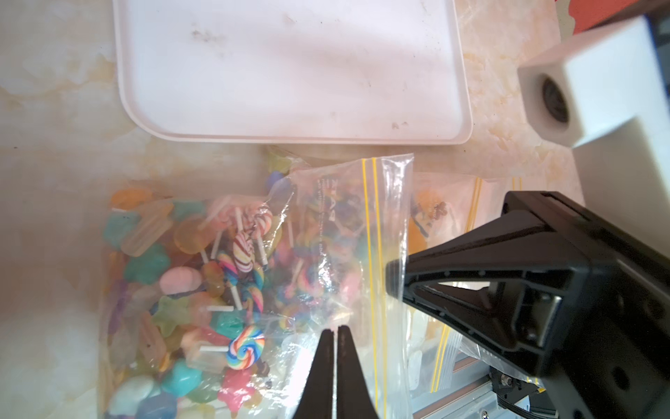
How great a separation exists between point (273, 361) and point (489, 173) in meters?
0.361

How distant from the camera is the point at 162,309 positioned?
0.467 feet

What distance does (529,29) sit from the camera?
1.426ft

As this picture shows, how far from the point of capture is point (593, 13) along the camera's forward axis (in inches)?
19.43

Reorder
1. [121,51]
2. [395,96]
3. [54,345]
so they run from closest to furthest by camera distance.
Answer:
[54,345], [121,51], [395,96]

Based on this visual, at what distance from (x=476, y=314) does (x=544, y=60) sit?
0.348ft

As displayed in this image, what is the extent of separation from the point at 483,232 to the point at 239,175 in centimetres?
18.3

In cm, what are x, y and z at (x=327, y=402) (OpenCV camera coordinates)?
(-0.1, 4.8, 6.1)

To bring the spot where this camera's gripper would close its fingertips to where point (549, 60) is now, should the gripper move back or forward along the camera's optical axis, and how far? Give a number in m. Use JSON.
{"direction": "back", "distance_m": 0.023}

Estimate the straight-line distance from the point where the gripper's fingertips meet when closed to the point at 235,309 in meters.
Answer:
0.084

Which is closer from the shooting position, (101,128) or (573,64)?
(573,64)

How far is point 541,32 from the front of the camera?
1.485 feet

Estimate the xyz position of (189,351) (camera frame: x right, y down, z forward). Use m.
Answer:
(-0.086, 0.083, 0.142)

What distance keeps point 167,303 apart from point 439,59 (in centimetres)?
39.0

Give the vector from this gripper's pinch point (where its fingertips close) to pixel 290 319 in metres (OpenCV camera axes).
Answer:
(-0.028, 0.023, 0.065)

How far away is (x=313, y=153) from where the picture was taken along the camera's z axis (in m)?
0.232

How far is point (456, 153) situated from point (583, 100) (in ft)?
0.903

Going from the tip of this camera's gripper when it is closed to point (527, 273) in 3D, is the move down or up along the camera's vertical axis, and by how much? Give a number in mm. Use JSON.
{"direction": "up", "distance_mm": 23}

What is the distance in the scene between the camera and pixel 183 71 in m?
0.192

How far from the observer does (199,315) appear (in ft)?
0.479

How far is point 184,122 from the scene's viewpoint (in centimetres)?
19.0

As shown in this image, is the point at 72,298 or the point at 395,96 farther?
the point at 395,96

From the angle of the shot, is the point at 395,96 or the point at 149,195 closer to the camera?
the point at 149,195

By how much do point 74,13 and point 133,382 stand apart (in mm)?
238

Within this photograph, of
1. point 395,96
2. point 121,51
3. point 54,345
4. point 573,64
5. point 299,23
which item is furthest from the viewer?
point 395,96

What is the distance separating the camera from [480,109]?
0.352 metres

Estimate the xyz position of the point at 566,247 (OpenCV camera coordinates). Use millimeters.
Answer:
(98, 16, 97)
